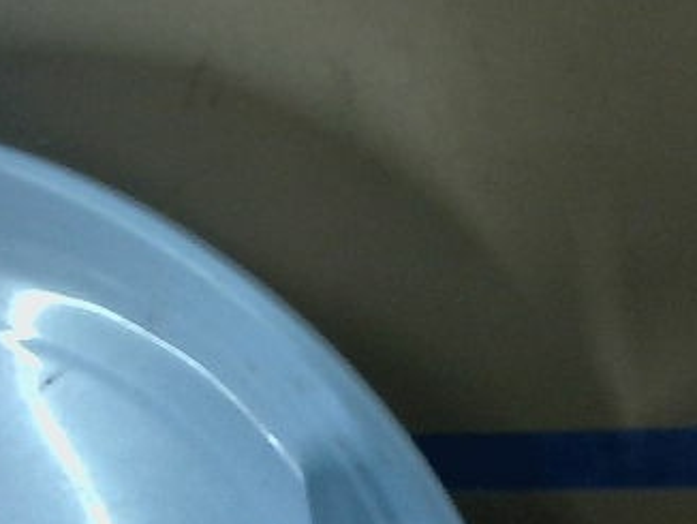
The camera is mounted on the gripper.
The range from the camera to the point at <460, 133> is 14.3 centimetres.
The point at <420, 131> has a depth from the camera of 14.5 centimetres.
The Euclidean distance from the point at <75, 309> to the point at <131, 450> measures 2.5 centimetres.
The z-distance from the camera to the point at <563, 366> is 15.0 centimetres.
The z-distance from the camera to the point at <75, 309> is 15.6 centimetres.
Judging by eye, the point at <110, 180> is 15.7 centimetres from the camera.
The photo places the point at <499, 206> at a depth of 14.5 centimetres.
From where the picture was taken, the point at <131, 450> is about 16.2 centimetres away.
